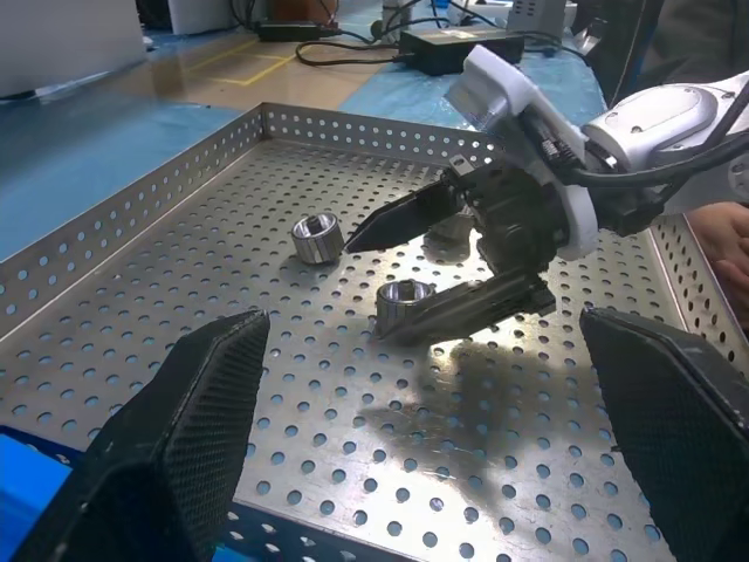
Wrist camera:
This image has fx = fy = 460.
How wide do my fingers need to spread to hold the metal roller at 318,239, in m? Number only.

0.033

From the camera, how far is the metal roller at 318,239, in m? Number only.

0.315

